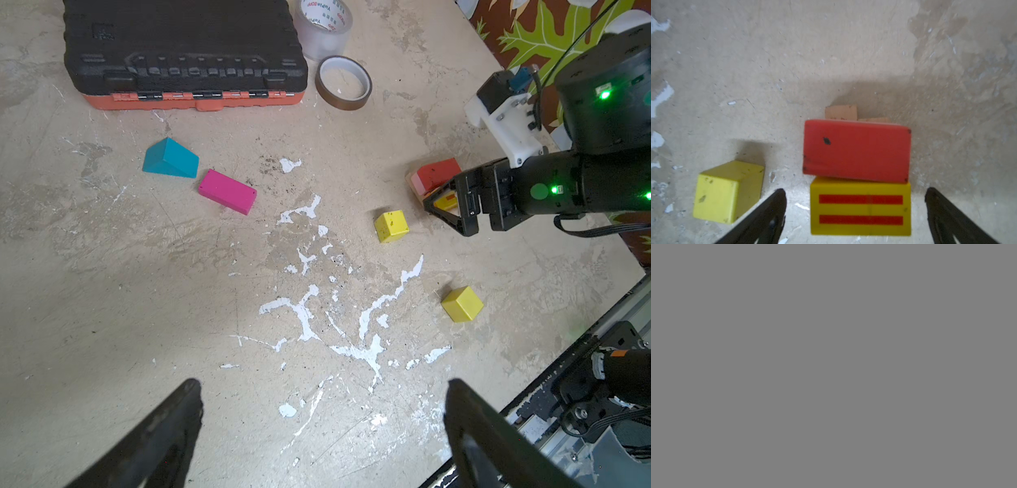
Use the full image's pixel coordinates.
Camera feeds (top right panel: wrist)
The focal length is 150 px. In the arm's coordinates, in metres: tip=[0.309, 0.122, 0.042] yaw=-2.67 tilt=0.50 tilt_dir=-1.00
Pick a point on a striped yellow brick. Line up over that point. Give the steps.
Striped yellow brick: pixel (860, 208)
Where the gripper would land: (853, 197)
Error right in the picture ≈ 0.006 m
Error up in the picture ≈ 0.000 m
Picture right, in the arm's axes = (cos(yaw), sin(yaw)) = (cos(-2.67), sin(-2.67)) = (-0.891, -0.454)
Picture up, in the arm's axes = (-sin(yaw), cos(yaw)) = (0.454, -0.891)
Move = error right * picture right + error up * picture up = 0.006 * (-0.891, -0.454) + 0.000 * (0.454, -0.891) = (-0.005, -0.003) m
Target = tip + move = (0.309, 0.122) + (-0.005, -0.003) = (0.304, 0.119) m
Length of the move = sqrt((-0.005)^2 + (-0.003)^2) = 0.006 m
Lined up before moving (within 0.02 m)? 0.006 < 0.02, so yes
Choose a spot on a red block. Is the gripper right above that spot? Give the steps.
Red block: pixel (857, 150)
Where the gripper would land: (853, 197)
Error right in the picture ≈ 0.004 m
Error up in the picture ≈ 0.032 m
Picture right, in the arm's axes = (cos(yaw), sin(yaw)) = (cos(-2.67), sin(-2.67)) = (-0.891, -0.454)
Picture up, in the arm's axes = (-sin(yaw), cos(yaw)) = (0.454, -0.891)
Move = error right * picture right + error up * picture up = 0.004 * (-0.891, -0.454) + 0.032 * (0.454, -0.891) = (0.011, -0.030) m
Target = tip + move = (0.309, 0.122) + (0.011, -0.030) = (0.320, 0.092) m
Length of the move = sqrt(0.011^2 + (-0.030)^2) = 0.032 m
Lined up (within 0.02 m)? 0.032 >= 0.02, so no
